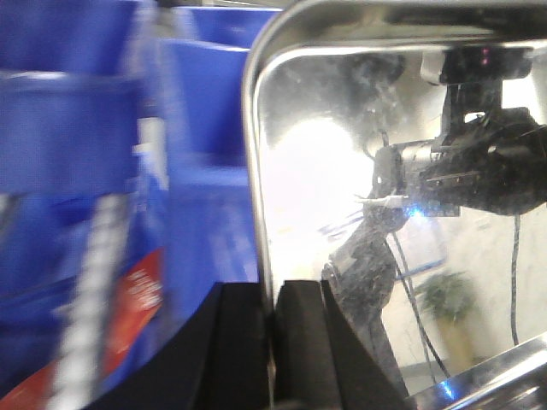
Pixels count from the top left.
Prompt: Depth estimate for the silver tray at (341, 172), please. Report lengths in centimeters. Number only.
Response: 16.4

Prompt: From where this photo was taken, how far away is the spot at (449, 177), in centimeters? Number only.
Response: 17.8

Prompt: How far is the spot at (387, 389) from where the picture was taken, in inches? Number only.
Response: 2.9

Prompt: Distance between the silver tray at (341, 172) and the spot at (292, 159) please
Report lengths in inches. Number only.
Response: 0.8

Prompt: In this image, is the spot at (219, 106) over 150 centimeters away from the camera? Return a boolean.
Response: False

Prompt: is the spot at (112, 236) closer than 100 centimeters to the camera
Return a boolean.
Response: True

